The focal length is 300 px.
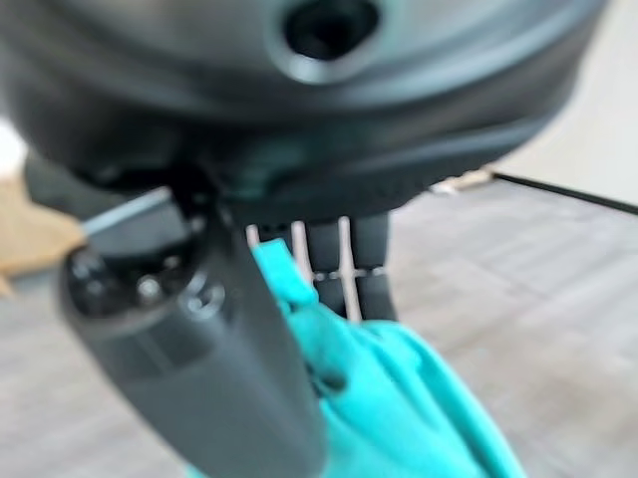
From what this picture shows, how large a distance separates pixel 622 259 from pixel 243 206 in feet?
4.882

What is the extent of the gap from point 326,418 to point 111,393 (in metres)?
0.793

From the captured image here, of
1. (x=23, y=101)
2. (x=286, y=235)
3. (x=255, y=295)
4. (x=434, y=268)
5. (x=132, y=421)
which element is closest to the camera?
(x=23, y=101)

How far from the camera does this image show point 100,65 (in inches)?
1.64

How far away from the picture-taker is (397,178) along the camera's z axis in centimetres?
6.5

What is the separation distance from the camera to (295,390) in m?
0.074

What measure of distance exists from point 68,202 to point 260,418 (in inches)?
2.33

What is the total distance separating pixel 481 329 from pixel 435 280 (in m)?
0.229

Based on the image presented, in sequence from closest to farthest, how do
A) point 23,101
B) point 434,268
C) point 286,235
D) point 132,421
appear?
1. point 23,101
2. point 286,235
3. point 132,421
4. point 434,268

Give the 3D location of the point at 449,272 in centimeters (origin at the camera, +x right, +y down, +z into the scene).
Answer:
(46.3, 8.1, 106.1)

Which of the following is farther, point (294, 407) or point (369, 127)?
point (294, 407)

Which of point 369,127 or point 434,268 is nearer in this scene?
point 369,127

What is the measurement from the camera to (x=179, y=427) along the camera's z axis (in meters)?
0.061

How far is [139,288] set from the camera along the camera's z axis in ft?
0.201

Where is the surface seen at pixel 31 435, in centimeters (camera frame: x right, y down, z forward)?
(-60.2, 39.2, 62.0)

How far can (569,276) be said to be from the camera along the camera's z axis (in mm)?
1007

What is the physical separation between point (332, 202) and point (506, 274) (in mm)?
1158

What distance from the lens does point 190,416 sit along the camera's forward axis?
0.060 meters

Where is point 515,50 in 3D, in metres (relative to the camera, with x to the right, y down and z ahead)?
(0.029, -0.029, 0.044)

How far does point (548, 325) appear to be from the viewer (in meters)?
0.842

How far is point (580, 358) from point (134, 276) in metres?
1.002

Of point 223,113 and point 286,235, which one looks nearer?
point 223,113

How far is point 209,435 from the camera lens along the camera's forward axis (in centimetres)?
6.4
